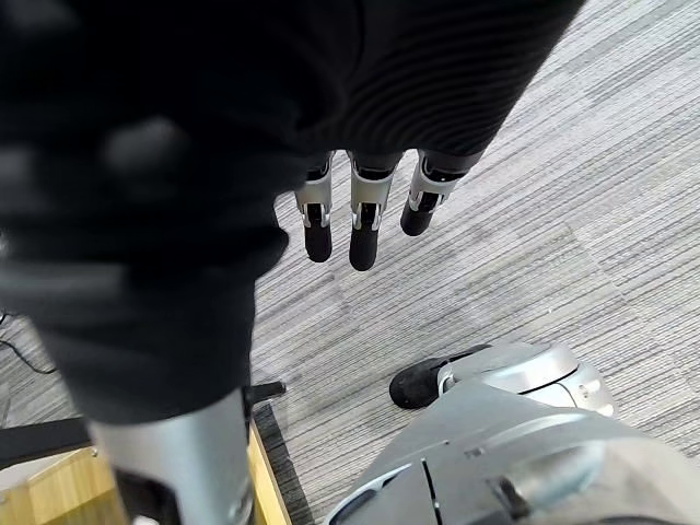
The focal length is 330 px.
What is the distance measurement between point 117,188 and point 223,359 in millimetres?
31

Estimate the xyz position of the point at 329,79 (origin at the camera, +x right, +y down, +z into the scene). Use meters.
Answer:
(-0.001, -0.028, 0.047)

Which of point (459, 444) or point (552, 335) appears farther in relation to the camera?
point (552, 335)

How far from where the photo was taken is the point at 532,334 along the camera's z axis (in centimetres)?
49.0

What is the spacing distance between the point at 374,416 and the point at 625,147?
565mm

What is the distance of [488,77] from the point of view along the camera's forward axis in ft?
0.20

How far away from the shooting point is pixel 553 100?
531 mm

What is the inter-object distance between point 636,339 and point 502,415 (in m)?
0.45

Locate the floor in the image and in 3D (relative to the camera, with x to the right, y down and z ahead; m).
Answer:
[569,218], at (0.347, -0.085, 0.497)

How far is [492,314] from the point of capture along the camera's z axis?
0.51 metres

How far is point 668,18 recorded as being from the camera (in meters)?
0.49

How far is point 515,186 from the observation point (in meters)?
0.53

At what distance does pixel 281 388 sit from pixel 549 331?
17.51 inches

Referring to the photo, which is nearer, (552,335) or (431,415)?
(431,415)

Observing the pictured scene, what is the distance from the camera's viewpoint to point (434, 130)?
73 mm

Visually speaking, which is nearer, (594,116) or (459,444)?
(459,444)

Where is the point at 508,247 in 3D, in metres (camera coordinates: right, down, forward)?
(0.265, -0.043, 0.519)

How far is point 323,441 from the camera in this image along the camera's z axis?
1.857 feet
